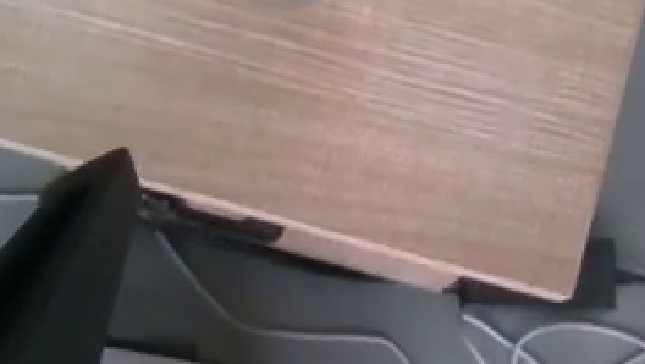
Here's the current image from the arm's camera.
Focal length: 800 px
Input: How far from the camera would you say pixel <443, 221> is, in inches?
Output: 14.0 in
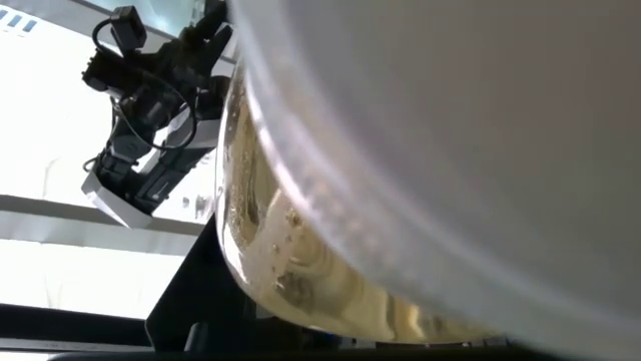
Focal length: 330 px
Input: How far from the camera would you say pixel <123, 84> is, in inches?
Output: 20.3 in
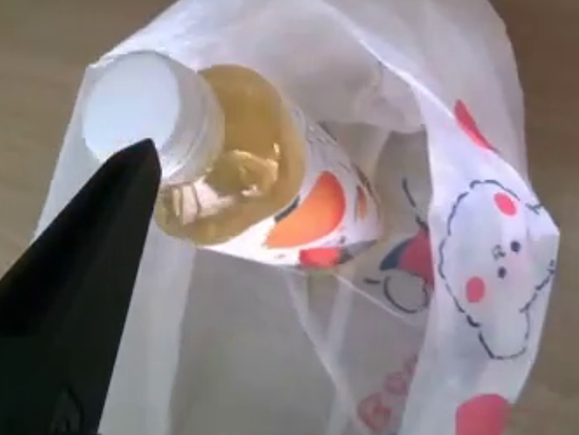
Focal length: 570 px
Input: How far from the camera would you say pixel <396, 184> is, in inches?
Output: 12.4 in
